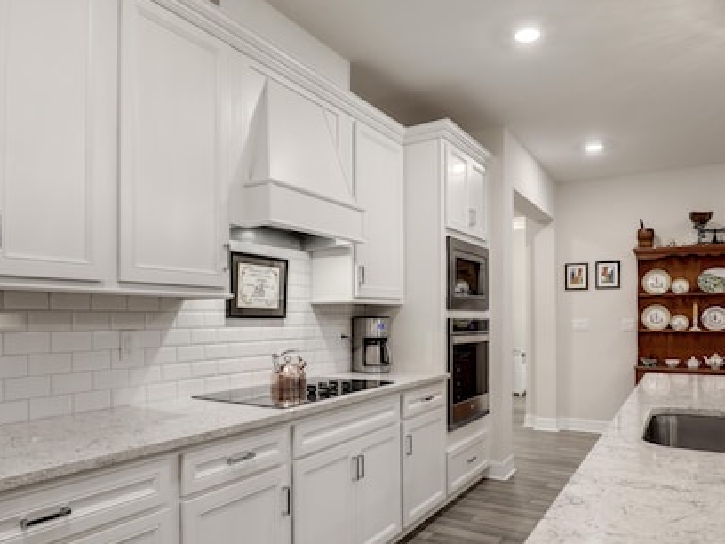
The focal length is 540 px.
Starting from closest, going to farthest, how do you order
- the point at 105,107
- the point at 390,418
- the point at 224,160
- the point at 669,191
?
the point at 105,107, the point at 224,160, the point at 390,418, the point at 669,191

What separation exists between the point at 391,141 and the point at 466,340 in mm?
1406

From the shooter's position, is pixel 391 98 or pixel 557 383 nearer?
pixel 391 98

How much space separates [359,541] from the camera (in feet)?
8.13

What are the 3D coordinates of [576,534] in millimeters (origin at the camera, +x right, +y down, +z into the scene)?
(344, 421, 827)

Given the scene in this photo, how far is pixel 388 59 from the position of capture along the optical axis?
3.23 meters

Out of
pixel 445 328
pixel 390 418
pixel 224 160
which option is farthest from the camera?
pixel 445 328

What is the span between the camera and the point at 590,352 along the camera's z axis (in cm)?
571

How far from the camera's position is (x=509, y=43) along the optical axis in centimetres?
300

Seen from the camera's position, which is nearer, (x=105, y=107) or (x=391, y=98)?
(x=105, y=107)

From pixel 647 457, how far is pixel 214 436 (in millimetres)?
1265

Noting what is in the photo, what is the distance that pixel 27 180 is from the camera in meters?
1.63

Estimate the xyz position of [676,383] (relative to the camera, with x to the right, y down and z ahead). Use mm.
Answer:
(1710, 610, 2867)

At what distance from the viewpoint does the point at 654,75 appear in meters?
3.36

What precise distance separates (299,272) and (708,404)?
2.10m

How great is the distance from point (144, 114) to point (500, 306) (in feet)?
9.61

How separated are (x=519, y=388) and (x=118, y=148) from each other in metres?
7.27

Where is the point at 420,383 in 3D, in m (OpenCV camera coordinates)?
(0.33, 0.64, 3.04)

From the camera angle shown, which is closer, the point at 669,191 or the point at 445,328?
the point at 445,328

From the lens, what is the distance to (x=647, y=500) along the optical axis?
38.7 inches

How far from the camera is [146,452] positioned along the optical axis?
1517mm

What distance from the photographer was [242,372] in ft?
8.90

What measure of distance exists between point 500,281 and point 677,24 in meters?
1.97
